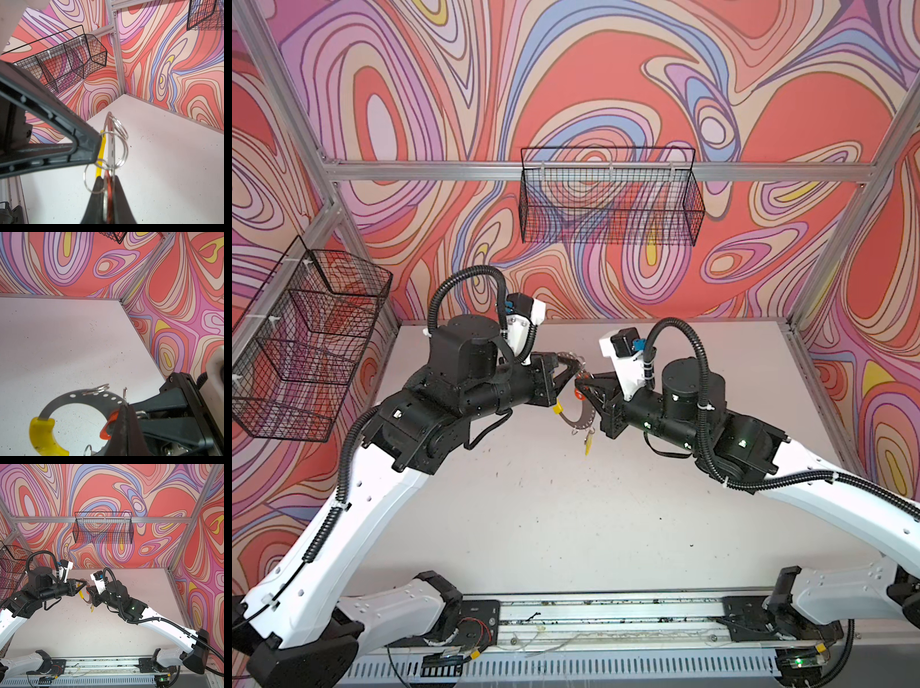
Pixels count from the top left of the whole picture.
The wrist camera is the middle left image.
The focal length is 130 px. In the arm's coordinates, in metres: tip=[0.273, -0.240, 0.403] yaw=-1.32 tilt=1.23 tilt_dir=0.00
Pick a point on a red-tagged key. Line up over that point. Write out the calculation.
Red-tagged key: at (107, 427)
Where the gripper would land: (42, 442)
Error right in the picture: about 0.003 m
Error up in the picture: about -0.005 m (measured in the arm's xy plane; from this camera angle, the point appears above the landing spot)
Picture right, in the arm's axes = (cos(yaw), sin(yaw)) = (cos(-1.32), sin(-1.32)) = (0.248, -0.969)
Picture up, in the arm's axes = (-sin(yaw), cos(yaw)) = (0.969, 0.248)
Move = error right * picture right + error up * picture up = 0.003 * (0.248, -0.969) + (-0.005) * (0.969, 0.248) = (-0.004, -0.004) m
Target = tip + move = (0.273, -0.240) + (-0.004, -0.004) = (0.269, -0.244) m
Distance to move = sqrt((-0.004)^2 + (-0.004)^2) = 0.006 m
Lined up to begin with (within 0.02 m)? 0.006 < 0.02, so yes
